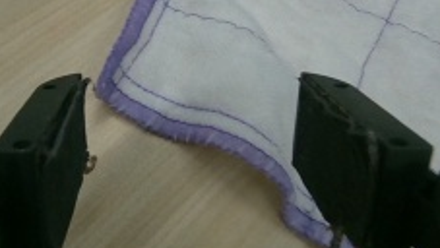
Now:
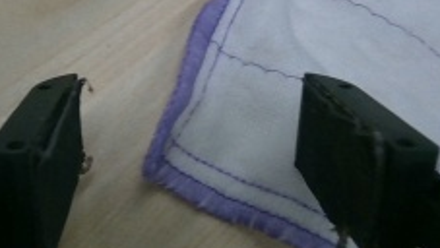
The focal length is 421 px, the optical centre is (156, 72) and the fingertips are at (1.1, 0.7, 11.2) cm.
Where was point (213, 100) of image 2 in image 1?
[159, 42]
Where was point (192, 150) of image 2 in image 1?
[141, 82]
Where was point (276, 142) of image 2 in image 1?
[211, 74]
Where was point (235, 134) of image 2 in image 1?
[177, 69]
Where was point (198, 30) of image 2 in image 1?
out of view
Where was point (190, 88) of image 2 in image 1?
[138, 31]
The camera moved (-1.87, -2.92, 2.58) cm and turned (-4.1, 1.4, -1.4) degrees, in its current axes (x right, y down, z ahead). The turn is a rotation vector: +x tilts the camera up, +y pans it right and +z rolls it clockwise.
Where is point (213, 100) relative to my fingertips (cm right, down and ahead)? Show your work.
Same point in image 1: (159, 42)
Lens distortion: small
Without the rotation = (159, 42) rotated by (4.1, -1.4, 1.4) degrees = (150, 11)
Parallax in y = 11 - 100 = -89 px
Pixels from centre = 11 - 72 = -61 px
Depth = (focal length × move down - pixels from centre × move ahead) / parallax = (421 × (-2.92) - (-61) × 2.58) / (-89) = (-1229.32 - (-157.38)) / (-89) = -1071.94 / (-89) = 12.0 cm
Right of the camera = (x - centre x) × depth / focal length = (213 - 156) × 12.0 / 421 = 1.6 cm
Down from the camera = (y - centre y) × depth / focal length = (100 - 72) × 12.0 / 421 = 0.8 cm
From the fingertips = (right, down, depth) - fingertips = (1.6, 0.8, 12.0) - (1.1, 0.7, 11.2) = (0.5, 0.1, 0.8) cm
Between the fingers? maybe
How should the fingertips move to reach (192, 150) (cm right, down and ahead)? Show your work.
Same point in image 1: (141, 82)
Lens distortion: small
Without the rotation = (141, 82) rotated by (4.1, -1.4, 1.4) degrees = (131, 51)
Parallax in y = 51 - 150 = -99 px
Pixels from centre = 51 - 72 = -21 px
Depth = (focal length × move down - pixels from centre × move ahead) / parallax = (421 × (-2.92) - (-21) × 2.58) / (-99) = (-1229.32 - (-54.18)) / (-99) = -1175.14 / (-99) = 11.9 cm
Right of the camera = (x - centre x) × depth / focal length = (192 - 156) × 11.9 / 421 = 1.0 cm
Down from the camera = (y - centre y) × depth / focal length = (150 - 72) × 11.9 / 421 = 2.2 cm
From the fingertips = (right, down, depth) - fingertips = (1.0, 2.2, 11.9) - (1.1, 0.7, 11.2) = (-0.1, 1.5, 0.7) cm
Between the fingers? maybe
